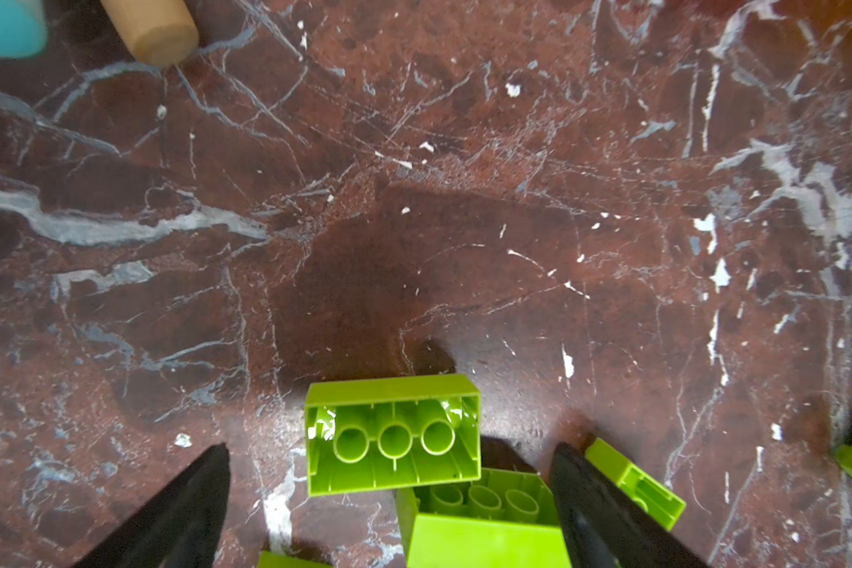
<question>How far ahead of the fingertips, in the direction they point, is the green brick at x=392, y=432? Use centimeters. No need to be exact. Digits only.</question>
<answer>3</answer>
